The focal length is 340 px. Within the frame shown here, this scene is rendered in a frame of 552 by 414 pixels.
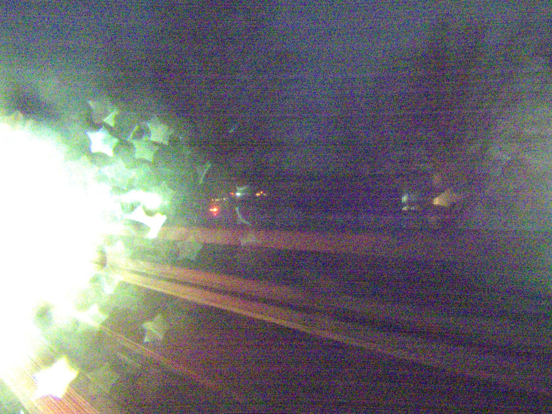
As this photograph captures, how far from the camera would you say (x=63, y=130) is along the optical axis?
30319 mm

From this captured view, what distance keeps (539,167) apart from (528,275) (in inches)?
826

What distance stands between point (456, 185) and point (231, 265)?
15.3m

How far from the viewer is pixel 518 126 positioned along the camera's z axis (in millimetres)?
19583

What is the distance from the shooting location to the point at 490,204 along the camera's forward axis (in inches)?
676

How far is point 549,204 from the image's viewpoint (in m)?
16.9

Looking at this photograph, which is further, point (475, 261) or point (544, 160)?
point (544, 160)

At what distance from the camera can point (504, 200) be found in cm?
1735

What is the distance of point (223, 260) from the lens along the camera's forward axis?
15804 mm

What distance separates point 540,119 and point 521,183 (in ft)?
16.3

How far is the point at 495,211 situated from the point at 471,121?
15.6 feet

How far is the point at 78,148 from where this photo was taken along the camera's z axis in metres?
37.2

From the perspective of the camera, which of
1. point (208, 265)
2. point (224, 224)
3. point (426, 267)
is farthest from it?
point (224, 224)

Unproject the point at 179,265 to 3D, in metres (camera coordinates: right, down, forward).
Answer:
(-3.93, 2.31, 13.84)

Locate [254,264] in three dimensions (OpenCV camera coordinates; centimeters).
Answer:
(-124, 306, 1884)

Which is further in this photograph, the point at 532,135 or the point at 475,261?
the point at 532,135

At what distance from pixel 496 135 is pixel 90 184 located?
119 ft

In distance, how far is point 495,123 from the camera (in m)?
19.9

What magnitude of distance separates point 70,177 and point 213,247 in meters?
37.8

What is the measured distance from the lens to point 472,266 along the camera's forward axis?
224 cm

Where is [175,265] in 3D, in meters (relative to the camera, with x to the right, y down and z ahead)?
(-4.03, 2.26, 13.53)

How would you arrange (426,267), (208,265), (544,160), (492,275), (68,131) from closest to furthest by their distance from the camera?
1. (492,275)
2. (426,267)
3. (208,265)
4. (544,160)
5. (68,131)

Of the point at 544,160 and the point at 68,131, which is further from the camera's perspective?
the point at 68,131
